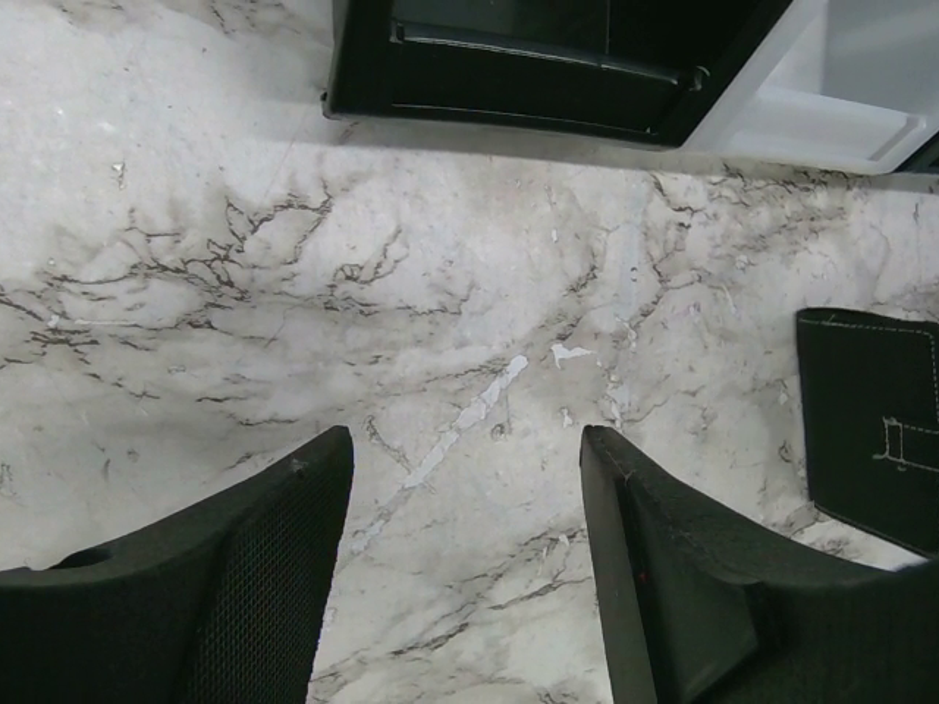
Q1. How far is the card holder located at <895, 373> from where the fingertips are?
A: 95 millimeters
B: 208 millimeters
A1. B

